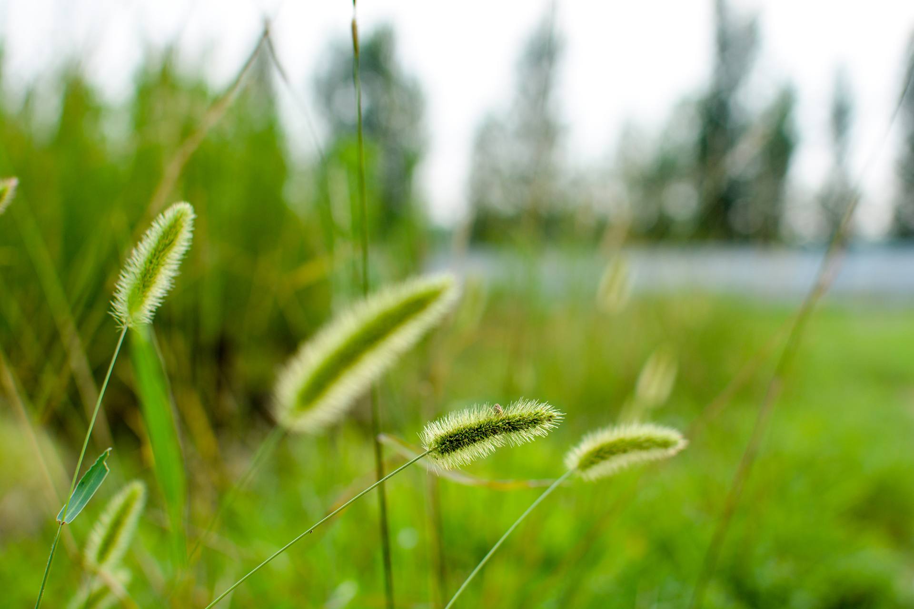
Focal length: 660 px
[request] Tell me the width of the green grass blade at 161,430 in the real world.
[reply] About 0.010 m.
